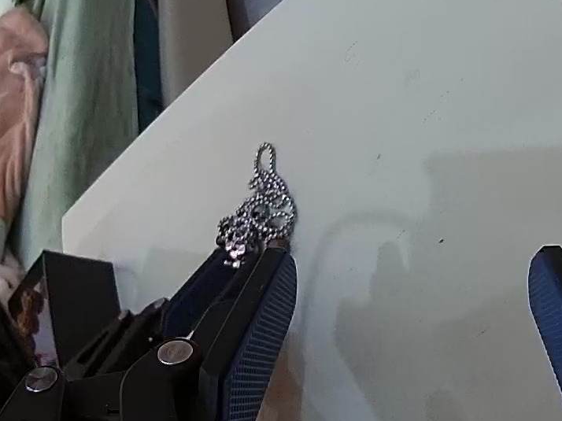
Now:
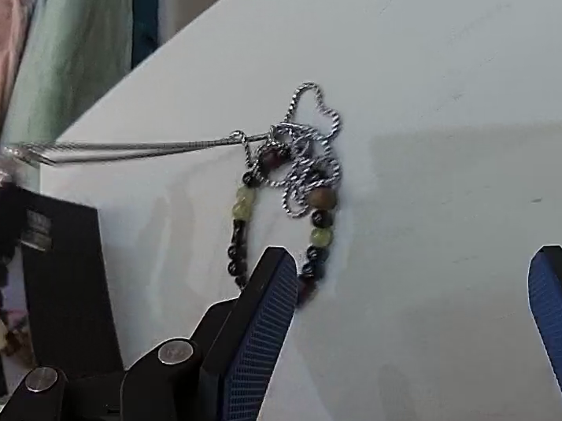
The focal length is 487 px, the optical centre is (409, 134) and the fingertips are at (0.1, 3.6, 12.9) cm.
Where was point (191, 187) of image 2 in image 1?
[195, 238]
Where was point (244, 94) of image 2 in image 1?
[241, 146]
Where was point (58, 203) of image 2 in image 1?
[78, 260]
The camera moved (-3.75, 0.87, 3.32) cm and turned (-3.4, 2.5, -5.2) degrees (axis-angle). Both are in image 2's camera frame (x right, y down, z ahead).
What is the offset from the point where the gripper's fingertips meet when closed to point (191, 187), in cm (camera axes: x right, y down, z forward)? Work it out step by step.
Same point in image 1: (195, 238)
Lens distortion: too large to triangulate
Estimated depth ~ 22.9 cm
Right of the camera ~ -11.1 cm
Down from the camera ~ 2.7 cm
From the fingertips = (right, down, depth) - fingertips = (-11.1, 2.7, 22.9) - (0.1, 3.6, 12.9) = (-11.2, -0.9, 10.0) cm
Between the fingers? no
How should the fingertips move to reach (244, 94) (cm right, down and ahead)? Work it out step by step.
Same point in image 1: (241, 146)
Lens distortion: too large to triangulate
Estimated depth ~ 22.9 cm
Right of the camera ~ -8.1 cm
Down from the camera ~ -2.0 cm
From the fingertips = (right, down, depth) - fingertips = (-8.1, -2.0, 22.9) - (0.1, 3.6, 12.9) = (-8.2, -5.6, 10.0) cm
Between the fingers? no
